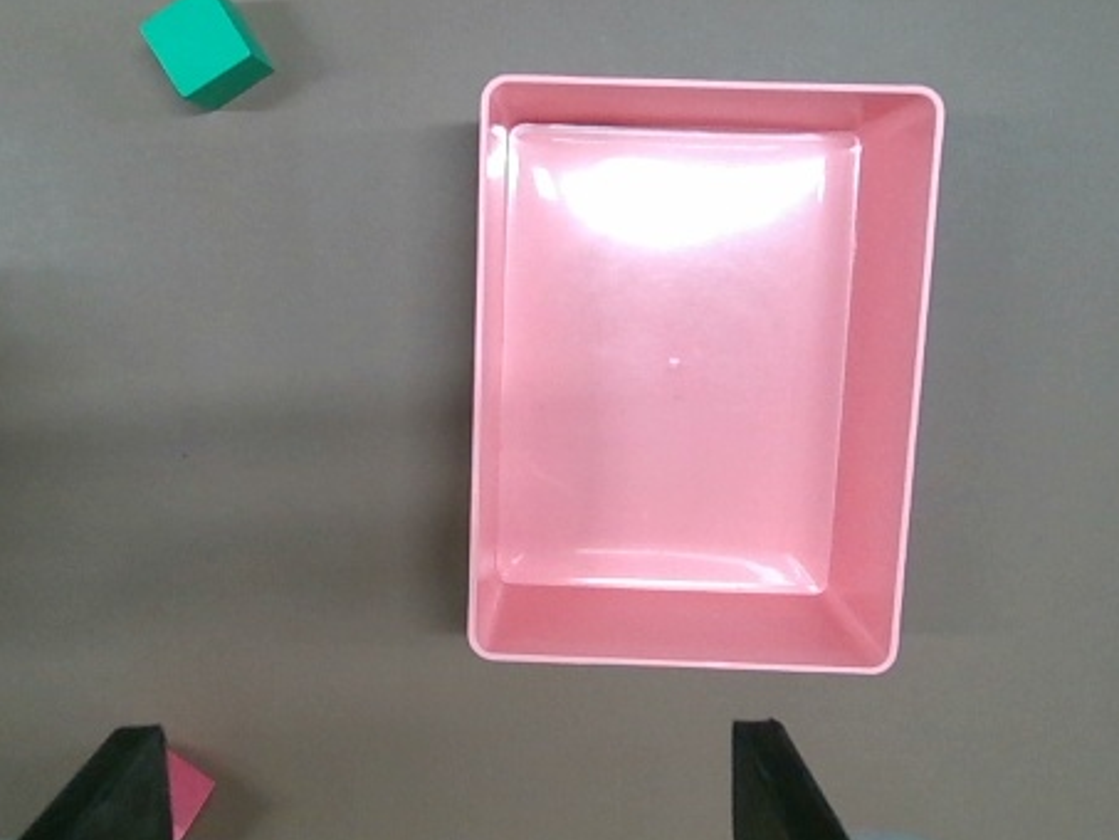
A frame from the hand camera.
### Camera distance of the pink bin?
Close to 0.617 metres.

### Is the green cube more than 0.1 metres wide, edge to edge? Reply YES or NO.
NO

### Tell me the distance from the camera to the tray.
About 0.519 metres.

